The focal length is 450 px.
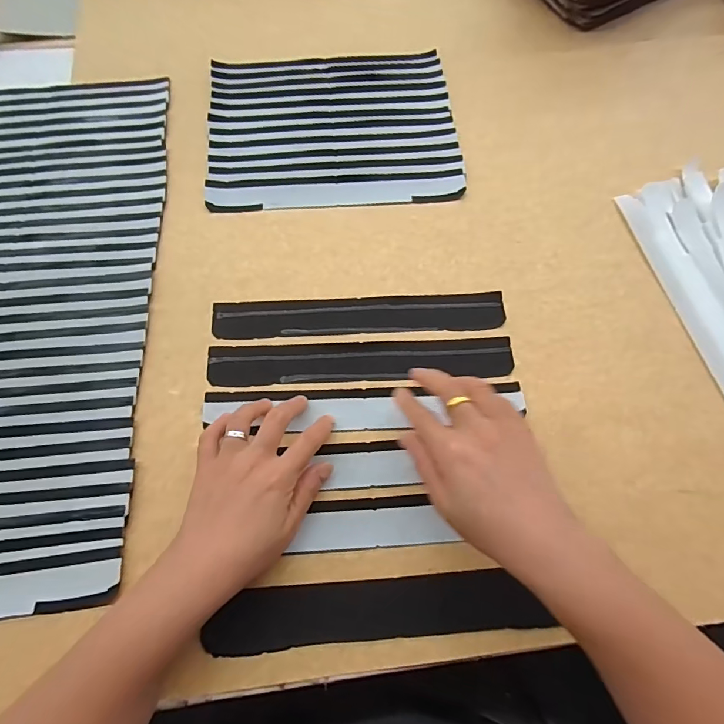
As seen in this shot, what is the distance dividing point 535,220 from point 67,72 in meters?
0.536

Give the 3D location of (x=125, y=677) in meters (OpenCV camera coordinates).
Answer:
(-0.132, 0.176, 0.253)

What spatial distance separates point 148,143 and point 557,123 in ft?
1.449

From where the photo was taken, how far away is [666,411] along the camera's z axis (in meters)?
0.377

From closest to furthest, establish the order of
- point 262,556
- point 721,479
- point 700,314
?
point 262,556 < point 721,479 < point 700,314

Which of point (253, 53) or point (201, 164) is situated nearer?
point (201, 164)

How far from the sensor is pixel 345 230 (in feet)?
1.457

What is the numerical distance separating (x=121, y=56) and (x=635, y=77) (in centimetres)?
58.7

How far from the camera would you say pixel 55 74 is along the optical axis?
1.642 feet

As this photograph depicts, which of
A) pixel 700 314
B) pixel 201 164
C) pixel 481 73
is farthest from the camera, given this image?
pixel 481 73

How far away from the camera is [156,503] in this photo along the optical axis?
13.36 inches

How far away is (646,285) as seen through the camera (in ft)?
1.386

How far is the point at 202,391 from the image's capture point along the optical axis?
1.231 ft

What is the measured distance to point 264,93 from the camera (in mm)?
505

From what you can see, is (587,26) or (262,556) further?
(587,26)

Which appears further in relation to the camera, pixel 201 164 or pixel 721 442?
pixel 201 164

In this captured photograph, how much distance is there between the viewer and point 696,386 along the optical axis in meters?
0.386

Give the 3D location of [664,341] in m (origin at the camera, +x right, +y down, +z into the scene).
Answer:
(0.270, -0.018, 0.402)

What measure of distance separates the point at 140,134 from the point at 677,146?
0.575 meters

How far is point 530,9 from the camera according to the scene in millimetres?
561

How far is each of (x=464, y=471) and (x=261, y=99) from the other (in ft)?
1.500

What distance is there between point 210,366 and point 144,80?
36.0 centimetres

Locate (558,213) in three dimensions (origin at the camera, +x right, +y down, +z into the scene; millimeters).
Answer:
(196, -148, 451)
